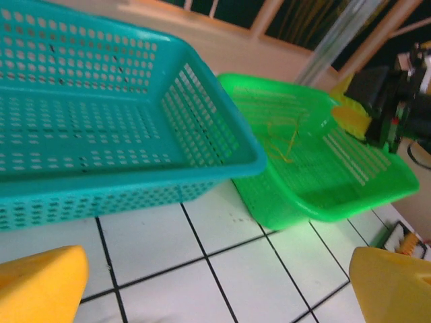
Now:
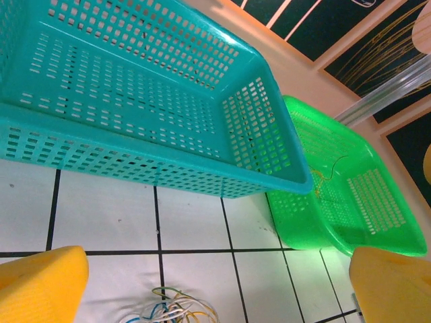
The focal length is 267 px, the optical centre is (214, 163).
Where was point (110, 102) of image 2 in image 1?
[22, 142]
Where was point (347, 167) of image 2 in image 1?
[318, 125]
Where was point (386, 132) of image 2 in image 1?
[347, 79]
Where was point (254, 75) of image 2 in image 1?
[181, 62]
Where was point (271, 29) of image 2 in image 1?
[191, 9]
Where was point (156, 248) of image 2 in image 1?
[111, 286]
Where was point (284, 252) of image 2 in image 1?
[268, 237]
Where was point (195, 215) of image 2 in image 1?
[153, 233]
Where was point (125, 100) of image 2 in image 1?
[42, 134]
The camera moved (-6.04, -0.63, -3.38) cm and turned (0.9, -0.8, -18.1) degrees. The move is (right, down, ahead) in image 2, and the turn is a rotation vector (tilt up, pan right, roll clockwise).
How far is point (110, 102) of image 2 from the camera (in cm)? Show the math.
Same point in image 1: (22, 142)
Lens distortion: small
With the camera's turn undone = (22, 142) rotated by (-0.9, 0.8, 18.1) degrees = (43, 89)
Parallax in x = 43 - 110 = -67 px
Pixels from centre = 43 - 214 = -171 px
Depth = (focal length × move right - pixels from centre × move ahead) / parallax = (267 × (-6.04) - (-171) × (-3.38)) / (-67) = (-1612.68 - 577.98) / (-67) = -2190.66 / (-67) = 32.7 cm
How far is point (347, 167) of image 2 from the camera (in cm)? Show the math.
Same point in image 1: (318, 125)
Lens distortion: small
With the camera's turn undone = (318, 125) rotated by (-0.9, 0.8, 18.1) degrees = (328, 164)
Parallax in x = 328 - 347 = -19 px
Pixels from centre = 328 - 214 = 114 px
Depth = (focal length × move right - pixels from centre × move ahead) / parallax = (267 × (-6.04) - 114 × (-3.38)) / (-19) = (-1612.68 - (-385.32)) / (-19) = -1227.36 / (-19) = 64.6 cm
